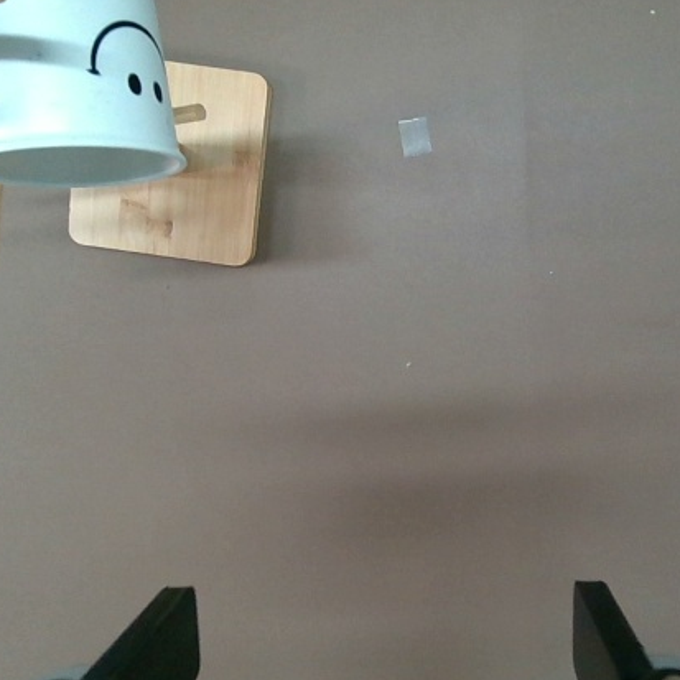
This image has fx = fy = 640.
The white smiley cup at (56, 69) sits 0.251 m from the gripper's fingertips.
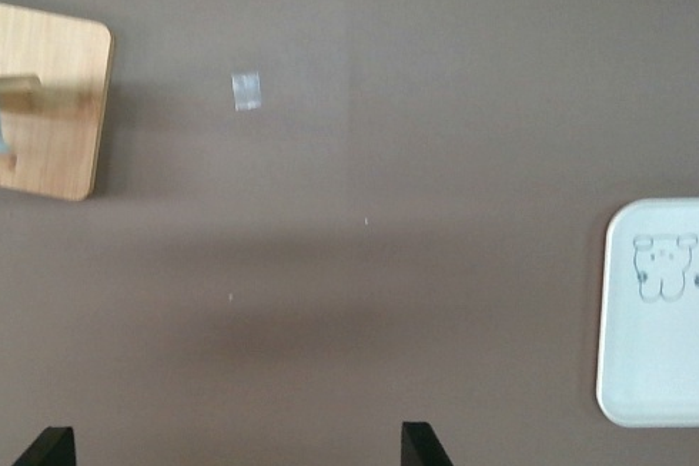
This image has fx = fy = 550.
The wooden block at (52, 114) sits 0.421 m from the gripper's fingertips.
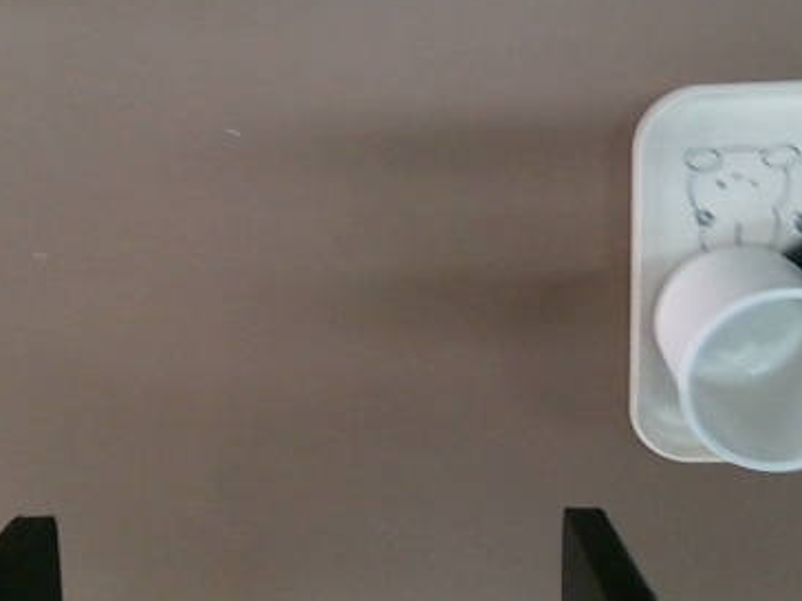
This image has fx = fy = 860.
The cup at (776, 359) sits 0.396 m from the gripper's fingertips.
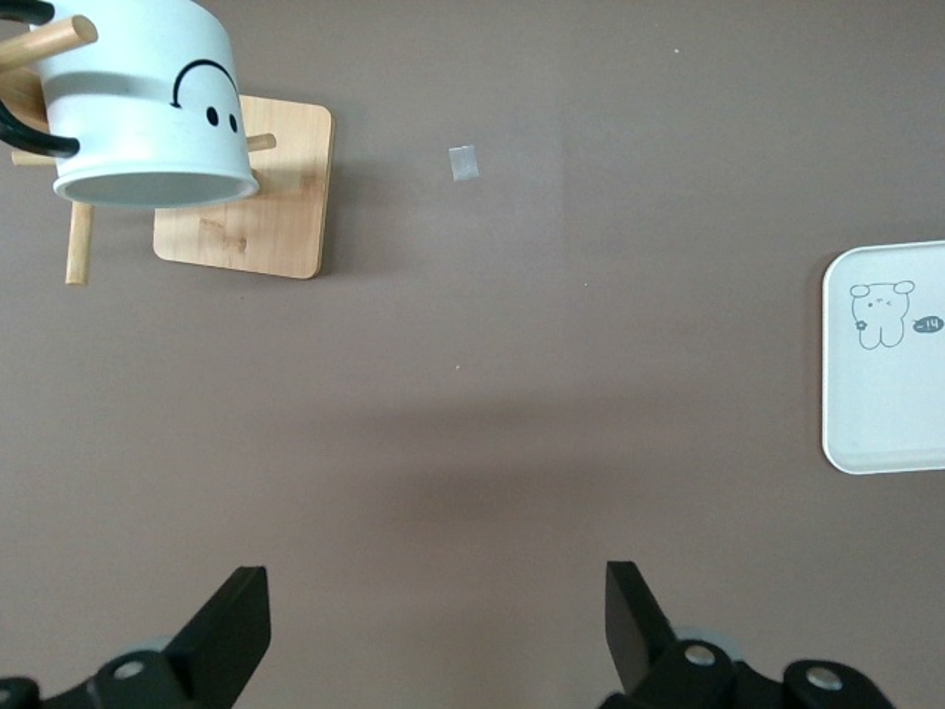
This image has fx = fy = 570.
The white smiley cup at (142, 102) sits 0.252 m from the gripper's fingertips.
